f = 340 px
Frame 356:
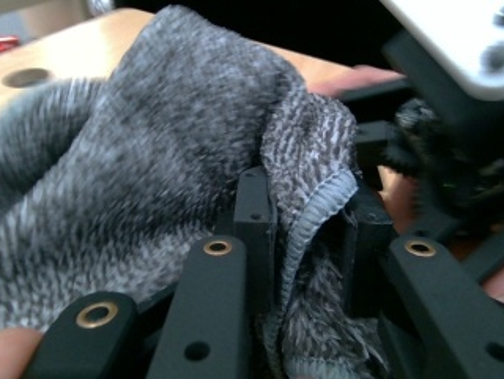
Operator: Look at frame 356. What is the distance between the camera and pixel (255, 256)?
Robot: approx. 8.0 cm
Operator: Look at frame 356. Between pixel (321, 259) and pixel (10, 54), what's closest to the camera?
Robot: pixel (321, 259)
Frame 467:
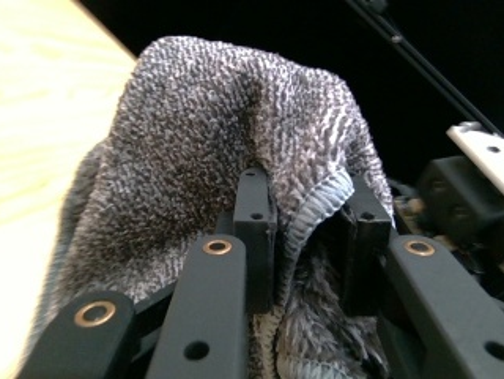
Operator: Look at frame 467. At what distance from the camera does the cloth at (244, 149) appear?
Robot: approx. 10.6 cm
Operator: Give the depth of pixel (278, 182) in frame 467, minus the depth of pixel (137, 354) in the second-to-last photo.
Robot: 2.8 cm
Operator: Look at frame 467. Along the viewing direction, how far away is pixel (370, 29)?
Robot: approx. 105.5 cm
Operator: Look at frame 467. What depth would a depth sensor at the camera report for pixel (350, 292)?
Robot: approx. 8.1 cm
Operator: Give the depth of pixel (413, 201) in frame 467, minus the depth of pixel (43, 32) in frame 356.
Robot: -150.8 cm
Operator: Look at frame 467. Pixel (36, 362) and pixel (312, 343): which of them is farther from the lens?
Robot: pixel (312, 343)
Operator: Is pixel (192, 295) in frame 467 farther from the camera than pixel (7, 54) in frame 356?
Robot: nope
